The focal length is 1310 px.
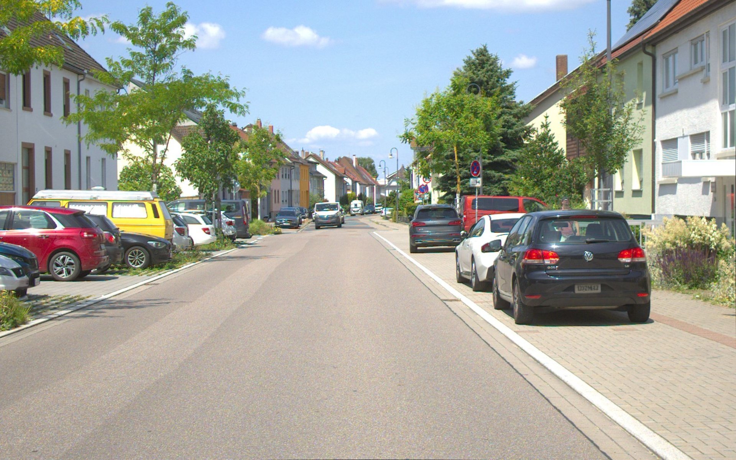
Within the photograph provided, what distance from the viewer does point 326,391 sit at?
1109 cm

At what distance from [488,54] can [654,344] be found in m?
66.1

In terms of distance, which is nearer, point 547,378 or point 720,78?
point 547,378

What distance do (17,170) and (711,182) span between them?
24527 mm

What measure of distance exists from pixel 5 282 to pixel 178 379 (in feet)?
26.9

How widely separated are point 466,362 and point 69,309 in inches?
353

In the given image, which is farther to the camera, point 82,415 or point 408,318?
point 408,318

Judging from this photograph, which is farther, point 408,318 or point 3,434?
point 408,318

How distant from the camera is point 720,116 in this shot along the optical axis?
35872 millimetres

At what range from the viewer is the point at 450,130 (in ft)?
156

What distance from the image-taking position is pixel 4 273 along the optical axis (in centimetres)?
1910

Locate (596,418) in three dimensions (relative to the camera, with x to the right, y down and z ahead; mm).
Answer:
(1680, 1396, 9565)

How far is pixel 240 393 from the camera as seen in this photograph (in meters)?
10.9

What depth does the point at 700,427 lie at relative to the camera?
9.18 metres

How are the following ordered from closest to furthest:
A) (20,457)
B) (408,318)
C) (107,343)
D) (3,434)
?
1. (20,457)
2. (3,434)
3. (107,343)
4. (408,318)

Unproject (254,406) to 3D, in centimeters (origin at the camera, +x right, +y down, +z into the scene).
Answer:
(-85, 138, 1010)

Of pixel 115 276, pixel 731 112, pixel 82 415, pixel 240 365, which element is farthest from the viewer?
pixel 731 112

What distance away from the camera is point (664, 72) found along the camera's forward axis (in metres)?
42.8

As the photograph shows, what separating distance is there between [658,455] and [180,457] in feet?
9.71

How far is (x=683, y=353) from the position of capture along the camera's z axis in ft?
44.6

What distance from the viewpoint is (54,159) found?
171ft

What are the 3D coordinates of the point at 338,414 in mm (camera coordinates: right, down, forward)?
(-198, 1391, 9690)

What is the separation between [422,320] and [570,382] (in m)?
6.48
